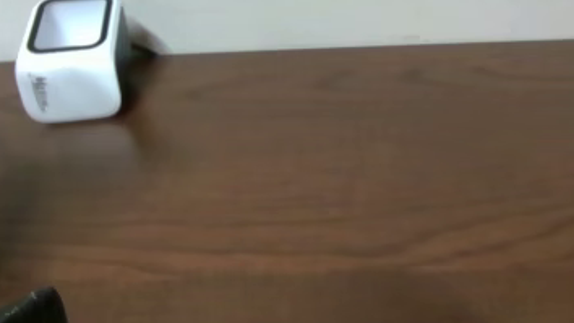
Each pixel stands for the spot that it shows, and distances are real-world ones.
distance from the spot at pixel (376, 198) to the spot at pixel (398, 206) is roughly 1.8 cm
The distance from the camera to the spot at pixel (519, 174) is 38.6 cm.
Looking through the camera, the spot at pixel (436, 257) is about 32.6 cm away.
